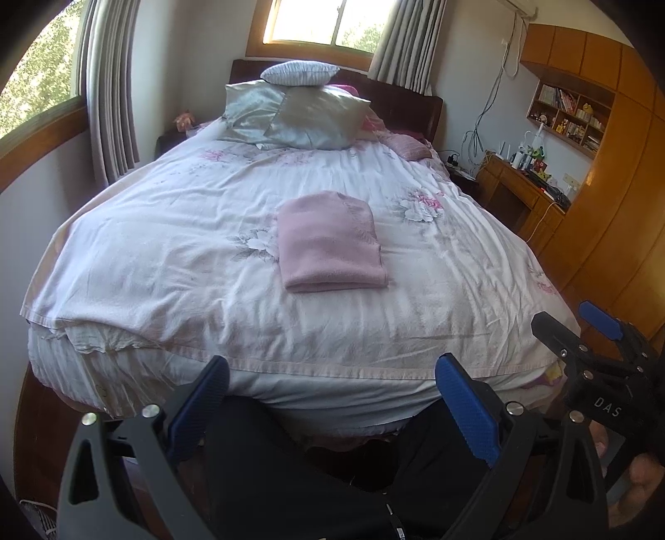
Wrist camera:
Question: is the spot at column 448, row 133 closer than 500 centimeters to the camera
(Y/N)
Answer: Y

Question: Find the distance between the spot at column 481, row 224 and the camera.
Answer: 85.8 centimeters

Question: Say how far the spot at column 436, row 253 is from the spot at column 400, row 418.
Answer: 43.8 centimeters

